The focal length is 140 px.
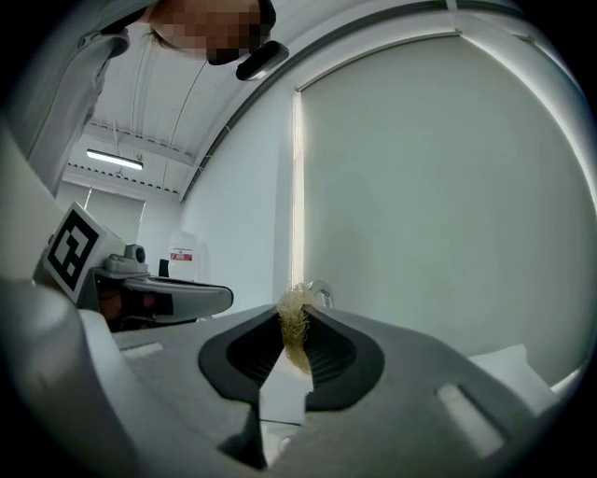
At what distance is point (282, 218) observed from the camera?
599 mm

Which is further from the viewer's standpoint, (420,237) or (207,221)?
(207,221)

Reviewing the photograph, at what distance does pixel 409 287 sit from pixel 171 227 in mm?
4447

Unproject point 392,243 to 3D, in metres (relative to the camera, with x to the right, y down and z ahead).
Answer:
(0.314, 0.022, 0.412)

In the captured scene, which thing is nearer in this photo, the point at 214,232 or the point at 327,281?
the point at 327,281

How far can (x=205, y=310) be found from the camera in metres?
0.105

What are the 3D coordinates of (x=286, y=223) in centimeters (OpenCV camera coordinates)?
(-4.3, -5.7, 61.7)

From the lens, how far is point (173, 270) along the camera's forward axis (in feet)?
3.245

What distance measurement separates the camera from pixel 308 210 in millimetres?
659

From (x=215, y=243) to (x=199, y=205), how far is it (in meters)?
1.064

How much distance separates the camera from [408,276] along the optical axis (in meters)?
0.362

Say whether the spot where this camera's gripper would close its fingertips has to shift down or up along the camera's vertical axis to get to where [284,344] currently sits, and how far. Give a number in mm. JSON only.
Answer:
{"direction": "down", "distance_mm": 34}

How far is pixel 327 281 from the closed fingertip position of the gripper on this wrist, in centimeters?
46.2

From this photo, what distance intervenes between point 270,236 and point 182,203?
420.7 centimetres

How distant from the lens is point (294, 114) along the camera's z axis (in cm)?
81.9

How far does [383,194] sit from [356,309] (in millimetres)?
419

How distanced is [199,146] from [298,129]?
2088mm

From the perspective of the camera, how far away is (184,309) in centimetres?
9.1

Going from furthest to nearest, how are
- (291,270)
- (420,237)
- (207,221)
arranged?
(207,221)
(291,270)
(420,237)

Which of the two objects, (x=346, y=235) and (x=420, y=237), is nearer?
(x=420, y=237)

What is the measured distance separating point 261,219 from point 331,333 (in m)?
0.603

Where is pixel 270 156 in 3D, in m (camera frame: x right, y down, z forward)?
(-0.144, -0.437, 0.704)

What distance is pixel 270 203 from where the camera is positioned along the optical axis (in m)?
0.607

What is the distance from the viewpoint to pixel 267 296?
0.514m

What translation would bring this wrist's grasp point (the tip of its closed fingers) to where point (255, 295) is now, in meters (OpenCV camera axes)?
(-0.170, 0.199, 0.459)

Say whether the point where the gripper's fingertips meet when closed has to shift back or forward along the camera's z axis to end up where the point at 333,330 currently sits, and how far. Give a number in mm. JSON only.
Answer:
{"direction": "back", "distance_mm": 38}

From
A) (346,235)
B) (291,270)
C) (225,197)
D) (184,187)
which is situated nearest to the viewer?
(346,235)
